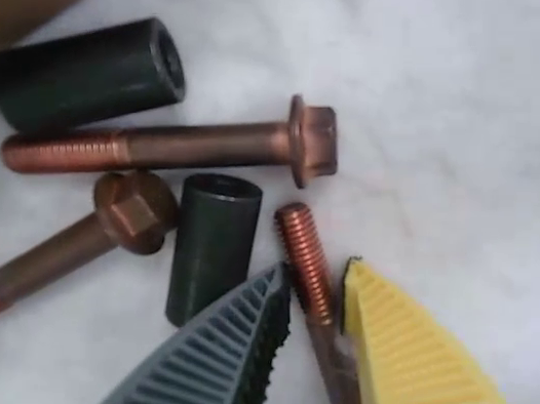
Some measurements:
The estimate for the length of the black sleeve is 3.0cm.
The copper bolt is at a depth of 11.3cm.
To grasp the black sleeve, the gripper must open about 1.7cm.
